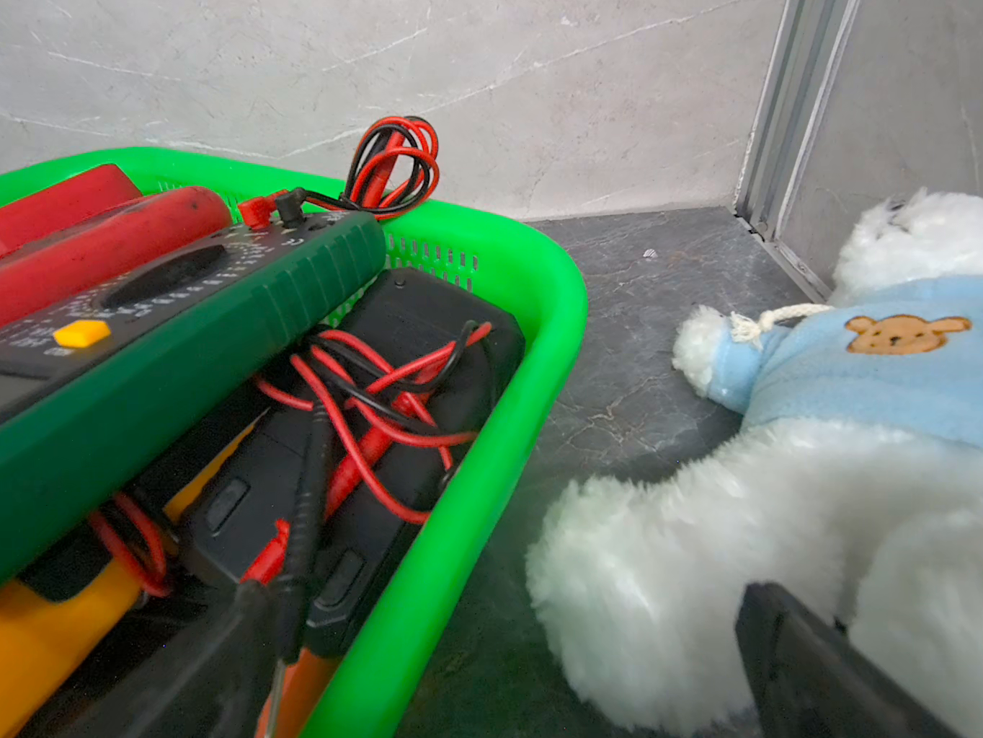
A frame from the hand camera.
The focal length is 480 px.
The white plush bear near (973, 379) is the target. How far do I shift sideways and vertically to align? Right 15.2 centimetres, then up 0.0 centimetres
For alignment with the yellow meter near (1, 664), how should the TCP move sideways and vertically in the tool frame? Left 12.0 centimetres, then down 2.8 centimetres
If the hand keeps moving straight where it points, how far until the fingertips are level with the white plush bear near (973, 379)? 7.6 centimetres
